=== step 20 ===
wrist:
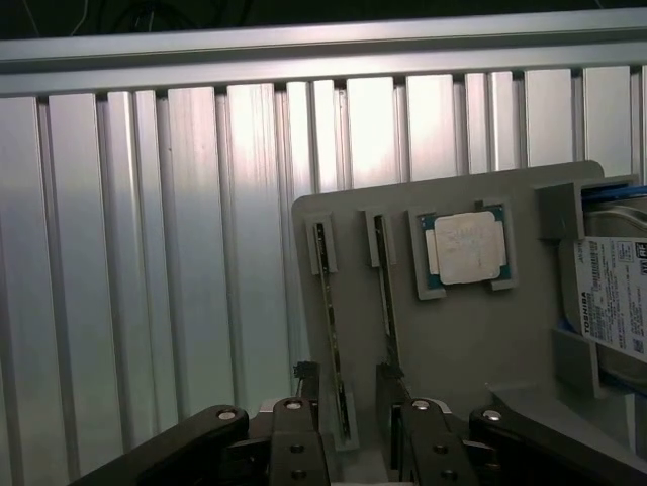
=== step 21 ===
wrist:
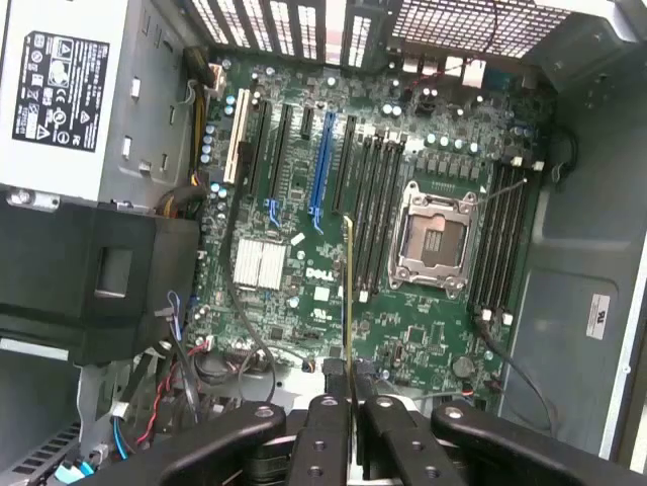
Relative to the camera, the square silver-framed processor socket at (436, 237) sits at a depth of 15.0 inches.
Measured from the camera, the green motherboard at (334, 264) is 15.1 inches away.
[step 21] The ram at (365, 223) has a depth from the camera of 15.1 inches.
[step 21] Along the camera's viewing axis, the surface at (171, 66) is 11.9 inches out.
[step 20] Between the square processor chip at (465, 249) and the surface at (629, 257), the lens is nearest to the surface at (629, 257).
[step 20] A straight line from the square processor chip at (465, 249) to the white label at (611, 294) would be 3.1 inches long.
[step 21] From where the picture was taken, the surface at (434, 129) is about 15.0 inches away.
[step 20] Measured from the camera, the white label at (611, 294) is 8.3 inches away.
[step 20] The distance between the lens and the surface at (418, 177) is 10.4 inches.
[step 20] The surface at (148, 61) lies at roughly 10.3 inches from the camera.
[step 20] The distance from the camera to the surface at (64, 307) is 10.6 inches.
